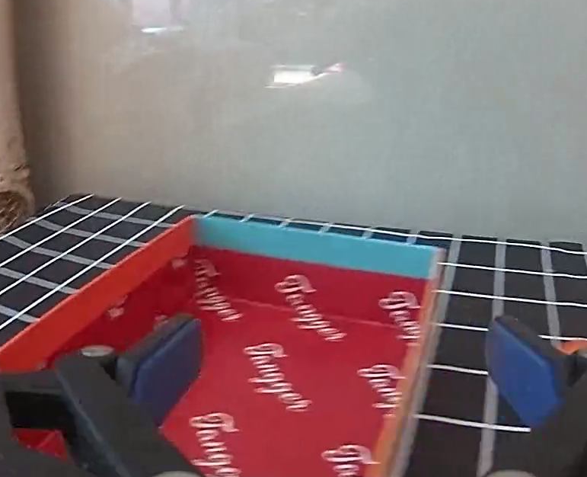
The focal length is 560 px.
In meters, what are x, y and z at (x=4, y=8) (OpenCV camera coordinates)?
(-0.338, -0.252, 0.551)

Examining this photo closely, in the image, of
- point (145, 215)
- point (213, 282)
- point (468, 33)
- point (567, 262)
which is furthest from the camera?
point (145, 215)

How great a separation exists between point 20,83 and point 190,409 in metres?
0.557

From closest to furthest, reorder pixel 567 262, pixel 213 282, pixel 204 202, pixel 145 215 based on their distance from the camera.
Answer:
pixel 213 282
pixel 567 262
pixel 145 215
pixel 204 202

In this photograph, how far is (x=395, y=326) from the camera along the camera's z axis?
35.0 centimetres

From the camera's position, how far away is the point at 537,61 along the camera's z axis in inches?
17.79

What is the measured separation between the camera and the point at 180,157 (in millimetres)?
610

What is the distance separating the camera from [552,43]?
442 mm

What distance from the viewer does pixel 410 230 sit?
50.3 cm

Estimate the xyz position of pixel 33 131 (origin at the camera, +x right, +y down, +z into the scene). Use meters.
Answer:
(-0.339, -0.131, 0.675)

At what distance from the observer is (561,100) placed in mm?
456

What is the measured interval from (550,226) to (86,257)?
1.373ft

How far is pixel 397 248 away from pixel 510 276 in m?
0.135

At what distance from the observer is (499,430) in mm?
262

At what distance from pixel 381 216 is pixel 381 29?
0.592 feet

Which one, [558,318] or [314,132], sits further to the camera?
[314,132]

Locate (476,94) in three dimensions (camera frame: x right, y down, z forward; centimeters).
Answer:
(16.4, -12.9, 48.2)

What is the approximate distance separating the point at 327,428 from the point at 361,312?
104 millimetres

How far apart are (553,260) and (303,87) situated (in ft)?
0.925

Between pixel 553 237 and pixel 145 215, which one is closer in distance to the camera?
pixel 553 237

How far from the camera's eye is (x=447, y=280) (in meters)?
0.415

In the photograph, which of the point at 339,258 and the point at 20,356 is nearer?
the point at 20,356

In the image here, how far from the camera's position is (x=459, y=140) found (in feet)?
1.647
